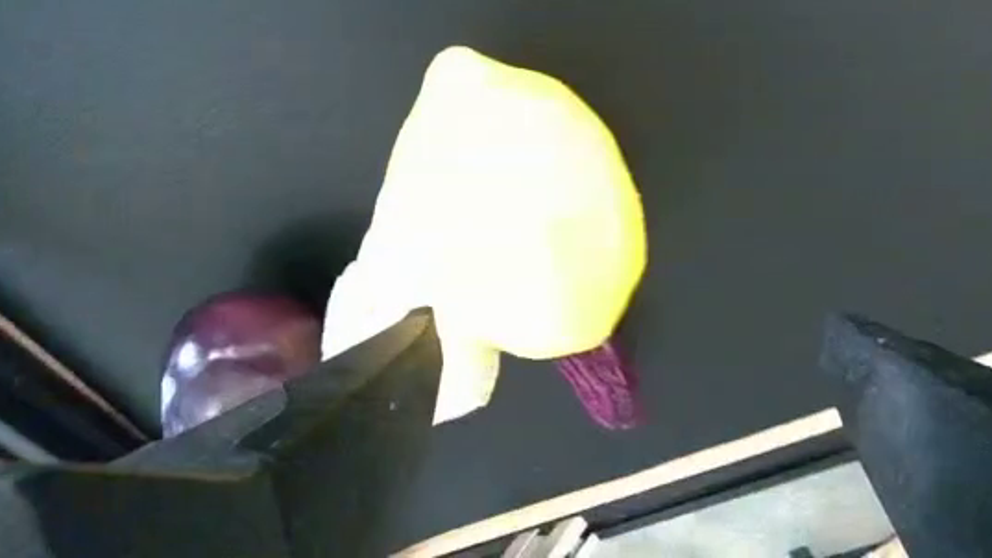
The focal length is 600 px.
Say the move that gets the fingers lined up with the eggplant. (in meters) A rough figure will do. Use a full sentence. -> To center the eggplant on the tool axis, the gripper moves 0.09 m to the left and 0.02 m down.
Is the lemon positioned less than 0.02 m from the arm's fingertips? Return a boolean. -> False
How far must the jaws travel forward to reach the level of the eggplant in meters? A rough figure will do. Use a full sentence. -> Looking down the gripper's axis, the fingertips are behind the eggplant by 0.03 m.
